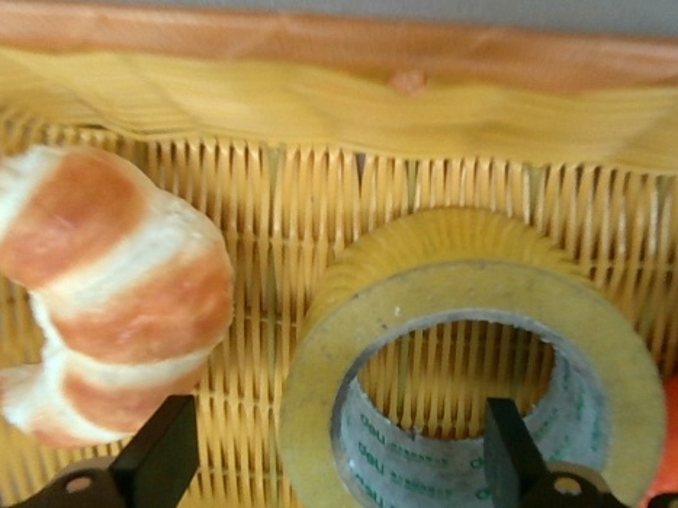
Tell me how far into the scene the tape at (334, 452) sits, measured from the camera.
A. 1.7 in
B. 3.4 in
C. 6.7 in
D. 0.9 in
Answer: C.
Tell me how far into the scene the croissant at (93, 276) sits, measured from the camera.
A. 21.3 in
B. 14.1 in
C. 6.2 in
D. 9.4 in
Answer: C.
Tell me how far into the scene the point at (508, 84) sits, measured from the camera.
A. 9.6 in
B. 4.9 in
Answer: B.
